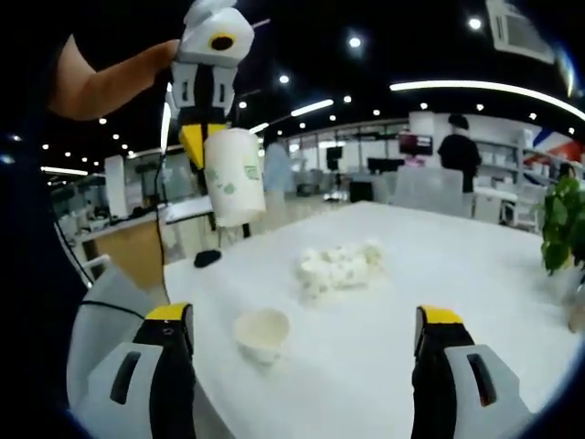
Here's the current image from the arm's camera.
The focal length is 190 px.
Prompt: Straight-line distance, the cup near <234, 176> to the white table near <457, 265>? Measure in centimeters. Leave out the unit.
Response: 57.6

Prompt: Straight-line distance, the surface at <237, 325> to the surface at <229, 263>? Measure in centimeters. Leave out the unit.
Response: 36.3

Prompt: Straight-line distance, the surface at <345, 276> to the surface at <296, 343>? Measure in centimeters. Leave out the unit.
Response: 17.1

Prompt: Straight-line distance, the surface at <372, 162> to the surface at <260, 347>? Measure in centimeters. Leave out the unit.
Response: 520.7

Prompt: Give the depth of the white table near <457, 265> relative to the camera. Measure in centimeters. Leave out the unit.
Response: 40.3

